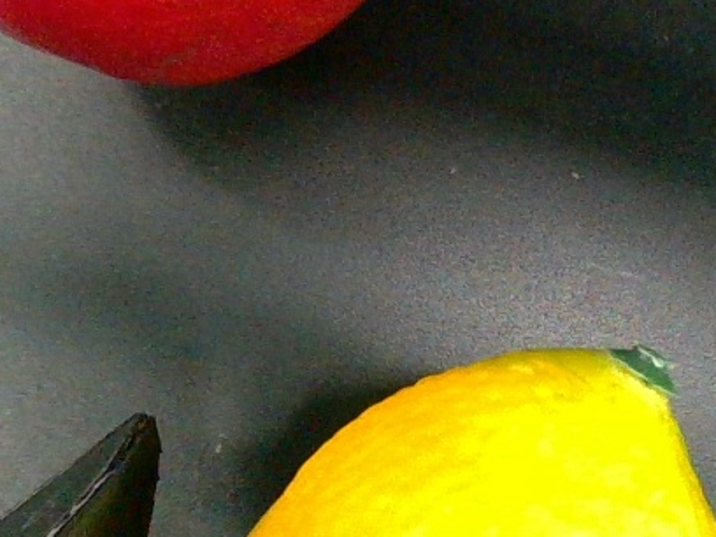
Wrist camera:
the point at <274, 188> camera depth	0.124 meters
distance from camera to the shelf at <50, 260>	0.122 meters
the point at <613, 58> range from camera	0.129 meters
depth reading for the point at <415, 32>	0.129 meters
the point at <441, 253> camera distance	0.124 meters
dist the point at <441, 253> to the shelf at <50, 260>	0.068 meters
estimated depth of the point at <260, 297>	0.122 meters
